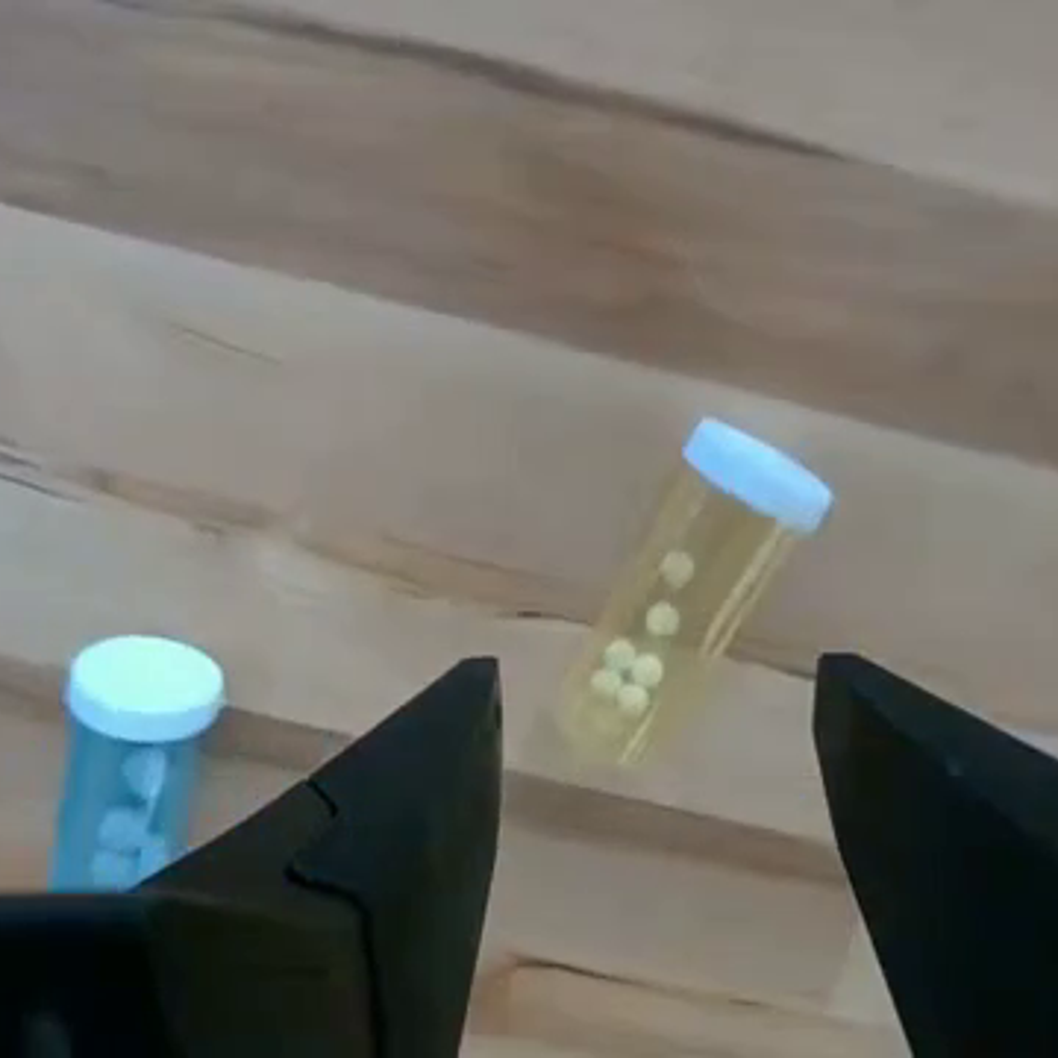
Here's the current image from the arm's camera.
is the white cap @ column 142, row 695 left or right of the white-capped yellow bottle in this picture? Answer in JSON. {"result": "left"}
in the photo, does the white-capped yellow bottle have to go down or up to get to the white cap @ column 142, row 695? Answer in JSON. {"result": "down"}
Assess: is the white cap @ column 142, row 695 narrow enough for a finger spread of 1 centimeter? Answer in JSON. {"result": false}
